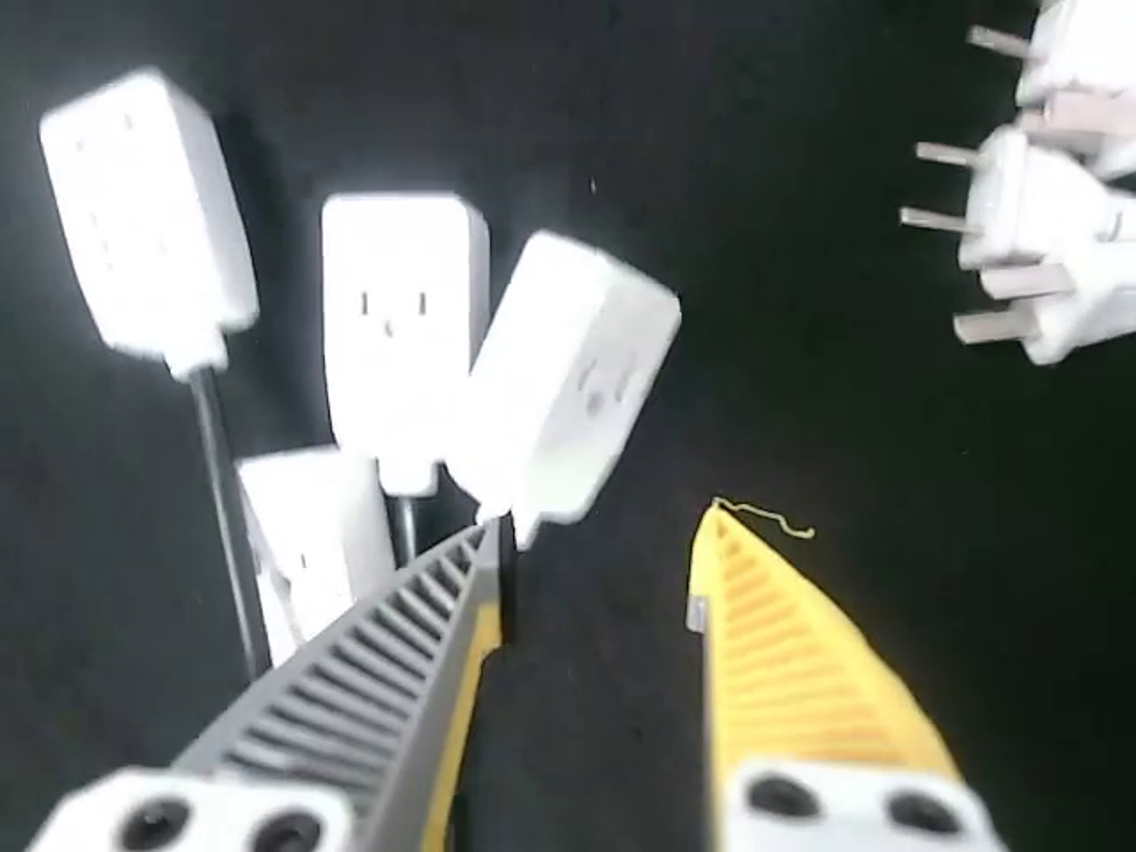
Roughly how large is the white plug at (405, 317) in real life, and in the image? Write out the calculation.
Actual span ≈ 5.9 cm
Edges: (405, 196), (405, 496)
Span in pixels = 496 - 196 = 300 px
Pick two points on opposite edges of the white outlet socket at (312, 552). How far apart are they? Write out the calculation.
Actual span ≈ 2.5 cm
Edges: (258, 562), (389, 538)
Span in pixels = sqrt((389 - 258)^2 + (562 - 538)^2) = 133 px
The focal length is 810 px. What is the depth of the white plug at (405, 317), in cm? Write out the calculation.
Depth = focal length * actual span / span in pixels = 810 * 5.9 / 300 = 15.9 cm
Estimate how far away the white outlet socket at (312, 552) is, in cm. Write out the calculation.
Depth = focal length * actual span / span in pixels = 810 * 2.5 / 133 = 15.2 cm
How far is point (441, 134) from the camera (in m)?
0.170
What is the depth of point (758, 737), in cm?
8.6
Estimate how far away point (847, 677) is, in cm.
9.3
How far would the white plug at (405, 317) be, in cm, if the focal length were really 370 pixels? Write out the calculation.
Depth = focal length * actual span / span in pixels = 370 * 5.9 / 300 = 7.3 cm
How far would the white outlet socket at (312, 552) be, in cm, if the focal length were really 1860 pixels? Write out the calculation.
Depth = focal length * actual span / span in pixels = 1860 * 2.5 / 133 = 35.0 cm
